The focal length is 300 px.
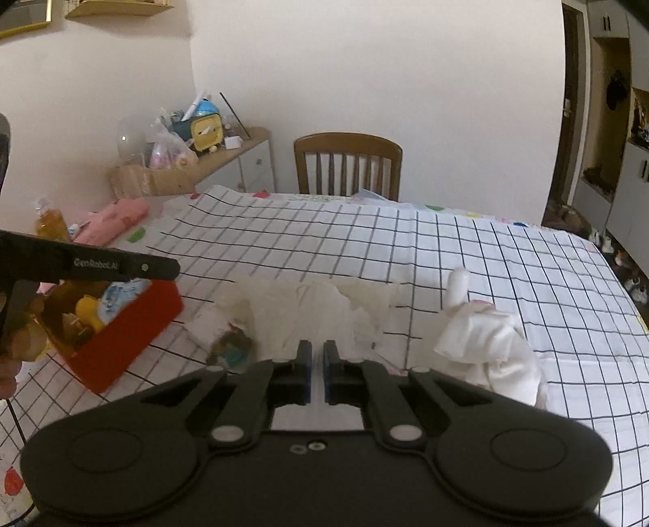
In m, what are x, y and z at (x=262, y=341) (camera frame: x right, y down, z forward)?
(-0.056, 0.064, 0.291)

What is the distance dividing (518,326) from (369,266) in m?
0.270

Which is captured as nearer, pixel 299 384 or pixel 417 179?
pixel 299 384

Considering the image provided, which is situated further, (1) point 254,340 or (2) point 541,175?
(2) point 541,175

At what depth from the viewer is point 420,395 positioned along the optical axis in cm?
7.6

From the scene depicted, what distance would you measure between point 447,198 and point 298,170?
671mm

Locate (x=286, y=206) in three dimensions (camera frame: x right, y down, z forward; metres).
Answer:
(-0.070, -0.151, 0.633)

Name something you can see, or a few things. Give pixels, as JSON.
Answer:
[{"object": "brown ring", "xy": [233, 346]}]

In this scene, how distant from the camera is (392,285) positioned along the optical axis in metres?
0.403

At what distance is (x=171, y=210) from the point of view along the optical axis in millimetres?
662

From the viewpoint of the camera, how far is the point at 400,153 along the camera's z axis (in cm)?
100.9

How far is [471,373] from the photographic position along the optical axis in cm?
19.5

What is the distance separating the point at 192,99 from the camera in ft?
3.761

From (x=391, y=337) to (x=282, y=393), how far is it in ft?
0.872

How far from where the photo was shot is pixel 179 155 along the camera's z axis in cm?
84.9

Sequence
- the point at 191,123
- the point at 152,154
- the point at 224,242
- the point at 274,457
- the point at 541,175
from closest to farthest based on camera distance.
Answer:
the point at 274,457
the point at 224,242
the point at 152,154
the point at 191,123
the point at 541,175

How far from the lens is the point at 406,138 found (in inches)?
44.37

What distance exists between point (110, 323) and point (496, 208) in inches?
56.80
